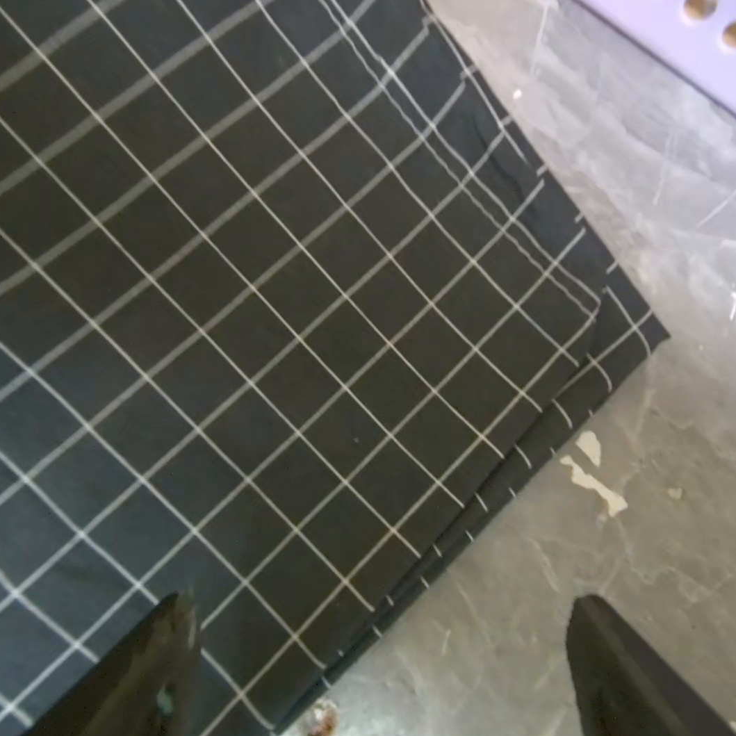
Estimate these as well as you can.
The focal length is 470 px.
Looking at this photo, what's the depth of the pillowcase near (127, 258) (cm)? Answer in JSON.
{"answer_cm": 12.4}
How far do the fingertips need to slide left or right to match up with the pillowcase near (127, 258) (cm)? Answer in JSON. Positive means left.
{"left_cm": 6.6}
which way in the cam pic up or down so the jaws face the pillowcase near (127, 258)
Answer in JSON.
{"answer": "up"}
